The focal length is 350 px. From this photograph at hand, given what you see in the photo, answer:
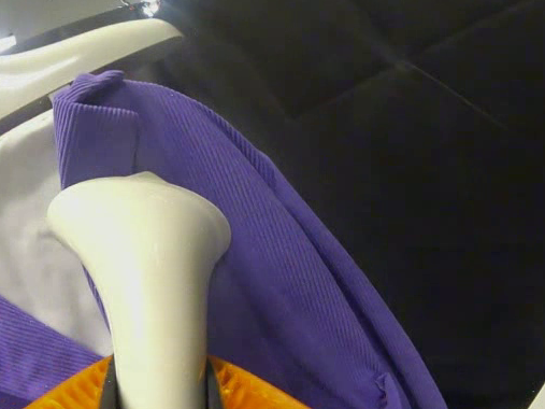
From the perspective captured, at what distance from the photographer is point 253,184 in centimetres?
17.1

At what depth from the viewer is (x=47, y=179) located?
0.565 ft

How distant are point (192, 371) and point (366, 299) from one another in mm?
110

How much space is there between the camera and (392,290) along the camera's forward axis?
0.842 meters

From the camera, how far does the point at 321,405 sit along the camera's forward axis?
180mm

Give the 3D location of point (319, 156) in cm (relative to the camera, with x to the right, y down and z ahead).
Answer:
(11.7, -12.9, 83.9)

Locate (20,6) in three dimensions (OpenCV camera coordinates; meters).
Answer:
(-1.637, -1.695, 1.665)

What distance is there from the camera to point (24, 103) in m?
0.180

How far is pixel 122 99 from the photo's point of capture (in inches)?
6.52

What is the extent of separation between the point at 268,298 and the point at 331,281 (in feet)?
0.112

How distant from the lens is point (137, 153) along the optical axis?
0.163 m

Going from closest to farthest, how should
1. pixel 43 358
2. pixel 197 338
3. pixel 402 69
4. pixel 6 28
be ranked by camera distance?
pixel 197 338
pixel 43 358
pixel 402 69
pixel 6 28

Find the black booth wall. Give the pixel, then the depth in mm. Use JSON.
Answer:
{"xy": [427, 73], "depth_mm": 560}

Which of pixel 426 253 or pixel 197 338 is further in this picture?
pixel 426 253

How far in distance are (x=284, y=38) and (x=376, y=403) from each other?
769mm

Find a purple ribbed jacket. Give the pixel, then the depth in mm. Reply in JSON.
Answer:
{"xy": [287, 267], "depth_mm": 173}

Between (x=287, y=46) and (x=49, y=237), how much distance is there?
0.720 meters

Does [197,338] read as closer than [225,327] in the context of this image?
Yes

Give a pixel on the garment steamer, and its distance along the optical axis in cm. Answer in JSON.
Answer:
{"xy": [147, 288], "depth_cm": 11.8}

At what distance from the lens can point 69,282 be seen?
0.554 ft
